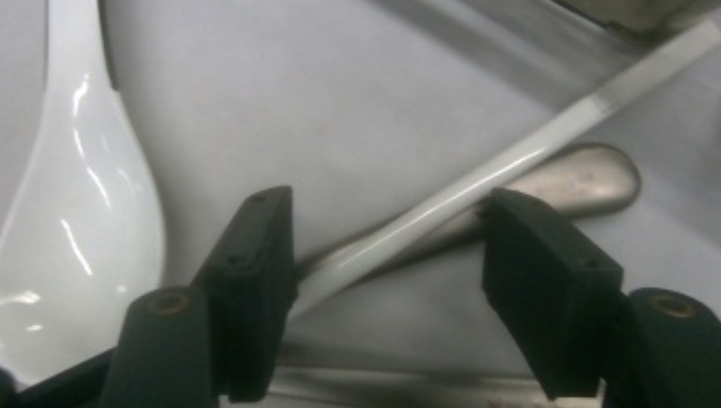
<question>please estimate depth for the white chopstick at column 491, row 174
Use centimeters.</question>
<answer>11.1 cm</answer>
<question>How far off is the metal spoon handle at column 578, row 178 from whoever took this picture in centimeters?</question>
<answer>11.1 cm</answer>
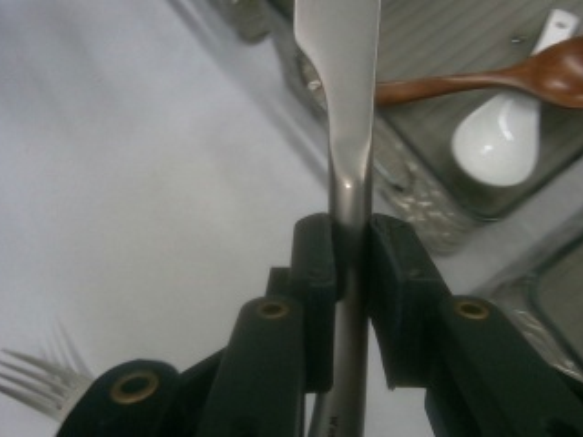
<question>please estimate depth for the brown spoon at column 547, row 73
Use centimeters.</question>
<answer>19.4 cm</answer>
<question>How far off is the white spoon at column 500, row 144 from whoever took this picture in centimeters?</question>
<answer>19.8 cm</answer>
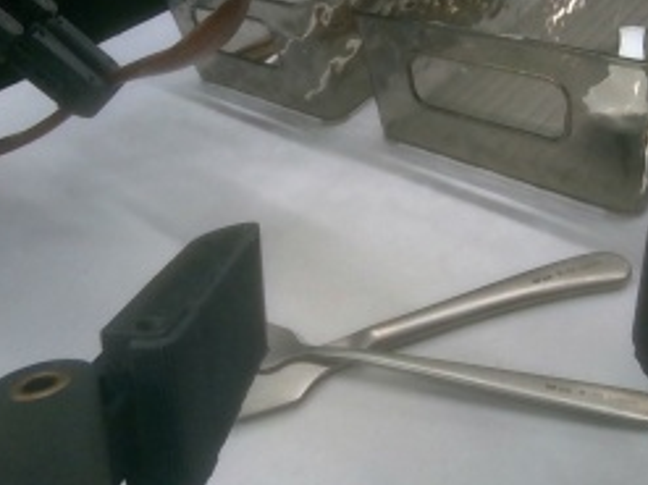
<question>please estimate depth for the fork at column 473, row 381
Use centimeters.</question>
<answer>20.0 cm</answer>
<question>How far off is the spot at pixel column 90, row 213 from whoever took this picture in centimeters?</question>
<answer>34.3 cm</answer>
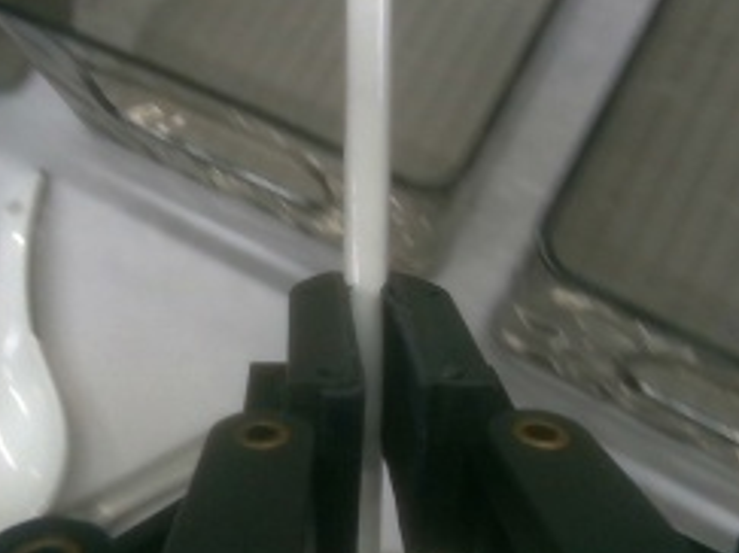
<question>please estimate depth for the white chopstick at column 366, row 113
Use centimeters.</question>
<answer>10.1 cm</answer>
<question>How far off is the spot at pixel column 646, row 445 from whoever took this picture in centimeters?</question>
<answer>20.8 cm</answer>
